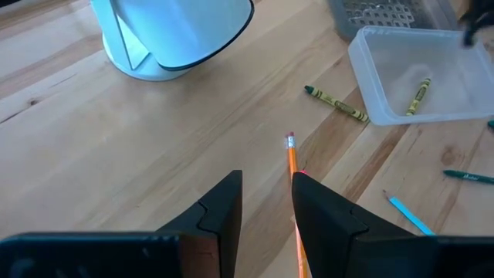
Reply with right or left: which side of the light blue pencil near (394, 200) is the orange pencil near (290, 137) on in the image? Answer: left
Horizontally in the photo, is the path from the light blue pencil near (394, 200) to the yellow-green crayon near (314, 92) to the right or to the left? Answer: left
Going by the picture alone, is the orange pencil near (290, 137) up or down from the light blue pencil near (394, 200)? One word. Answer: up
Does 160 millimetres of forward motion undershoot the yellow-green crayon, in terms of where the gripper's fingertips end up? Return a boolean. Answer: True
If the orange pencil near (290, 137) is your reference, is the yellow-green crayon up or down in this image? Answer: up
